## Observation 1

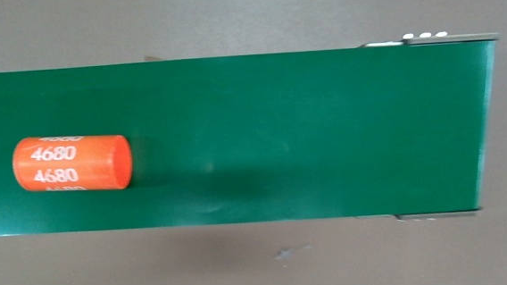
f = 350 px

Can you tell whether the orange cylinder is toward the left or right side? left
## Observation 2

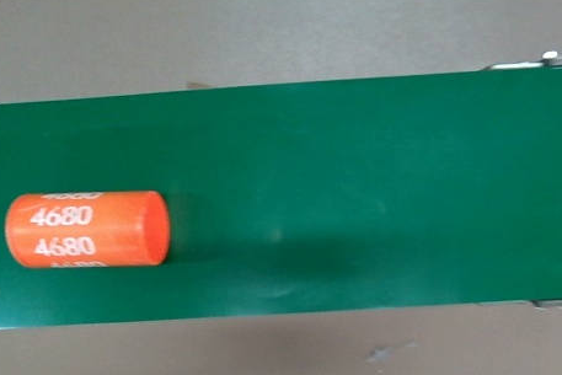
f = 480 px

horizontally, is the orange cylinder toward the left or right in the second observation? left
